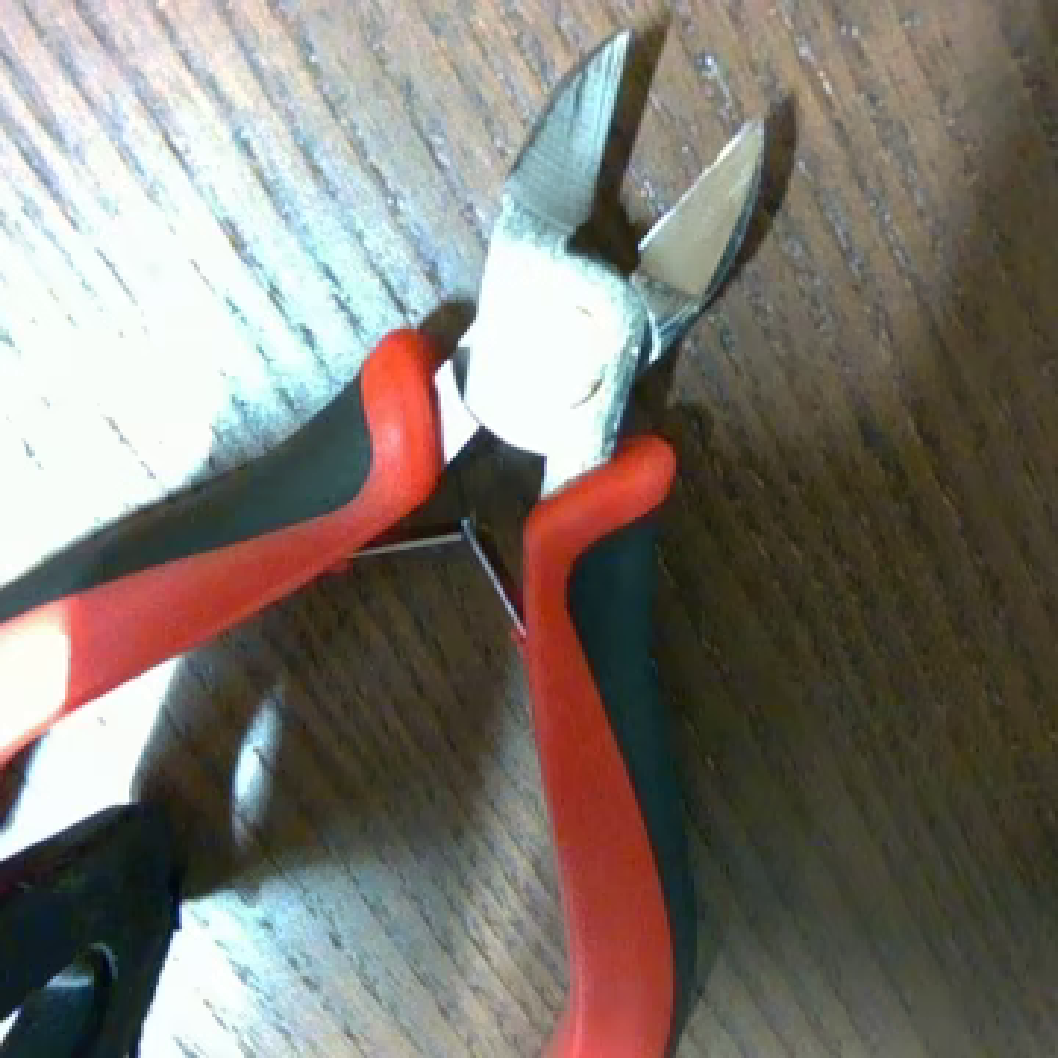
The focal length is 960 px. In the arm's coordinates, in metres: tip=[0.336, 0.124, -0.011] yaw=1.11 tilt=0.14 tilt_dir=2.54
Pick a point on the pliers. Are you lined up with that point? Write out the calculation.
Pliers: at (218, 548)
Going straight down, the gripper lands at: (632, 871)
Offset right in the picture ≈ -0.032 m
Offset up in the picture ≈ 0.038 m
Picture right, in the arm's axes = (cos(yaw), sin(yaw)) = (cos(1.11), sin(1.11)) = (0.445, 0.896)
Picture up, in the arm's axes = (-sin(yaw), cos(yaw)) = (-0.896, 0.445)
Move = offset right × picture right + offset up × picture up = -0.032 × (0.445, 0.896) + 0.038 × (-0.896, 0.445) = (-0.048, -0.012) m
Target = tip + move = (0.336, 0.124) + (-0.048, -0.012) = (0.288, 0.112) m
Length of the move = √((-0.048)² + (-0.012)²) = 0.049 m
Lined up (within 0.02 m)? 0.049 ≥ 0.02, so no
